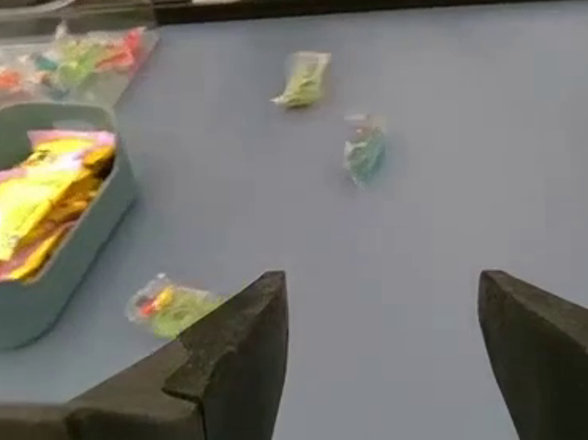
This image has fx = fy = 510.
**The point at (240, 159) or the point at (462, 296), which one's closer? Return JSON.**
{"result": "point at (462, 296)"}

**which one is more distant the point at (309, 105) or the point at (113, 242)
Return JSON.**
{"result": "point at (309, 105)"}

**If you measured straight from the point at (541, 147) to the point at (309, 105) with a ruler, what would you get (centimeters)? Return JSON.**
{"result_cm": 17.4}

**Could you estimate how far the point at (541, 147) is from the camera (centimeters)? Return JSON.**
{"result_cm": 33.0}

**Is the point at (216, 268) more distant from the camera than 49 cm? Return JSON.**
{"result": false}

